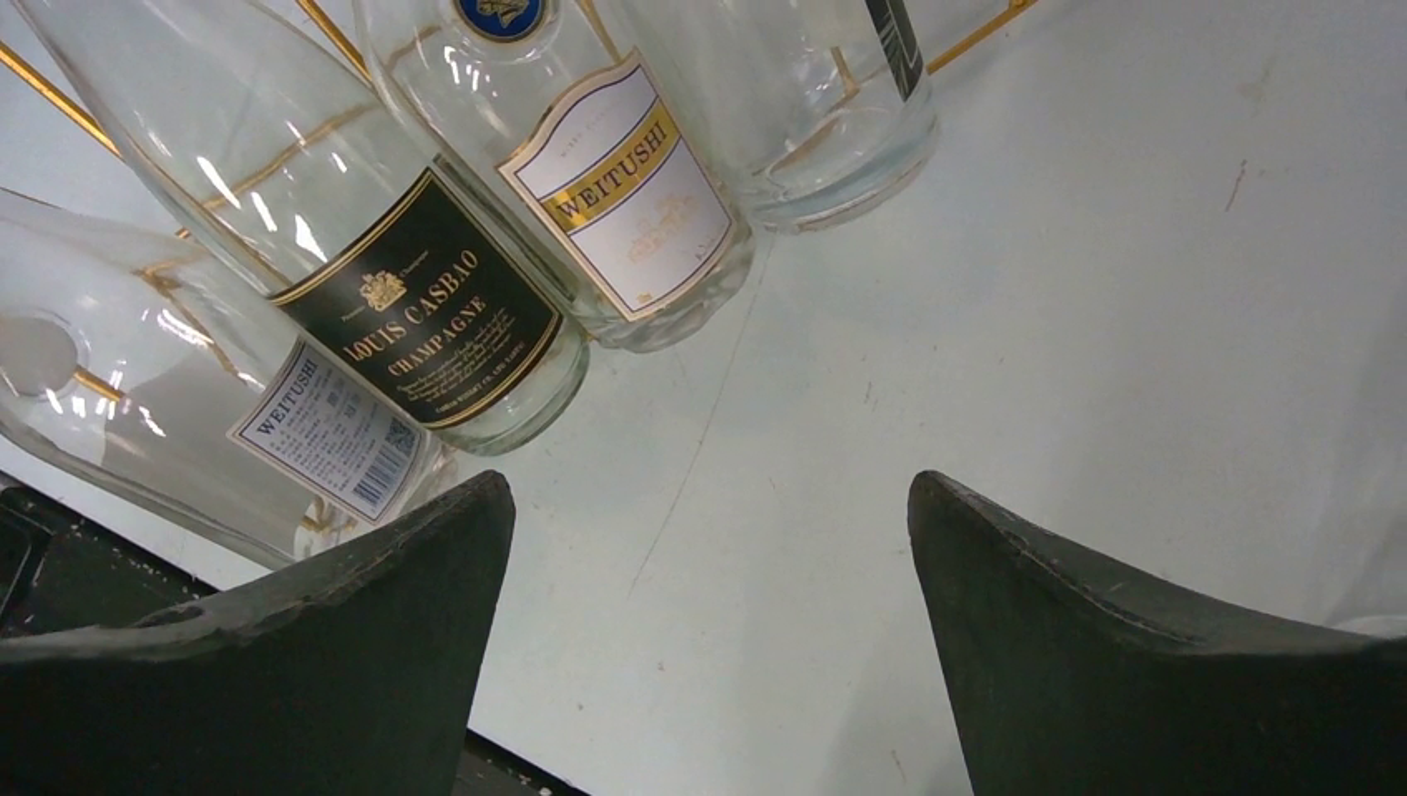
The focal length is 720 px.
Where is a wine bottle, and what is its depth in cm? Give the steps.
Pixel: (173, 398)
Edges: (145, 507), (248, 289)
Apparent span = √((248 − 145)² + (507 − 289)²) = 241 px
Actual span ≈ 8.7 cm
Depth = focal length × actual span / apparent span = 720 × 8.7 / 241 = 26.0 cm
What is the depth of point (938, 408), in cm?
33.7
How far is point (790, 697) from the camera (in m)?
0.334
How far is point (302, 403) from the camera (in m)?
0.261
